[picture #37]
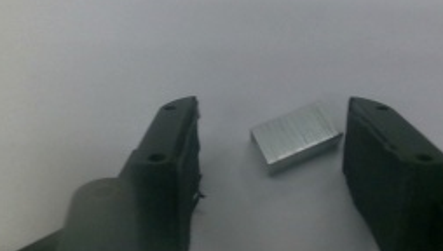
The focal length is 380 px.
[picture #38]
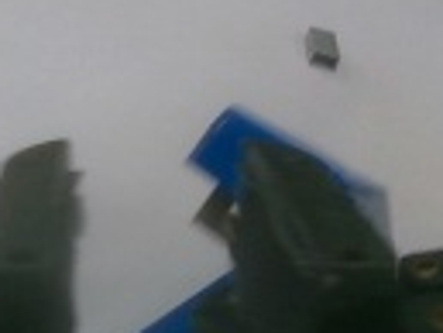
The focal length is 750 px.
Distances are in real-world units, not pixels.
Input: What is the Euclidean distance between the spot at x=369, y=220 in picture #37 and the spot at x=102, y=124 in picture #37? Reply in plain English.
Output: ~82 mm
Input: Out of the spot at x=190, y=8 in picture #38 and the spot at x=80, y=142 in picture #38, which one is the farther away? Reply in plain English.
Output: The spot at x=190, y=8 in picture #38 is further.
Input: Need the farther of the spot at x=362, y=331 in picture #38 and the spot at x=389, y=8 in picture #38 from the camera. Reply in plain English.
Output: The spot at x=389, y=8 in picture #38 is the farther one.
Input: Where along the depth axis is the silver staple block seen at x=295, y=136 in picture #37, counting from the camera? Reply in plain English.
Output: It's 107 mm away.
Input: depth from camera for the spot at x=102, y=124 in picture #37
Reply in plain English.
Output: Close to 121 mm.
